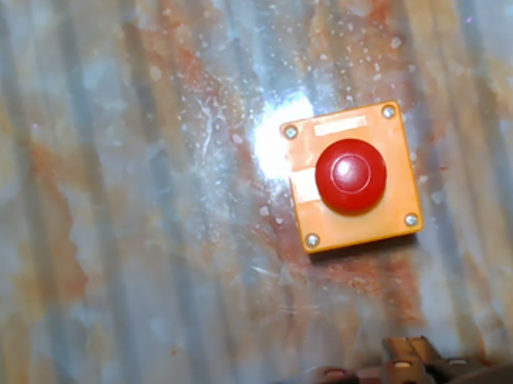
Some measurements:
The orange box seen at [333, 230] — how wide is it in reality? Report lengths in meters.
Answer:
about 0.069 meters
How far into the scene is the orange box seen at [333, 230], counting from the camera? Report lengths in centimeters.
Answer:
about 37.2 centimeters
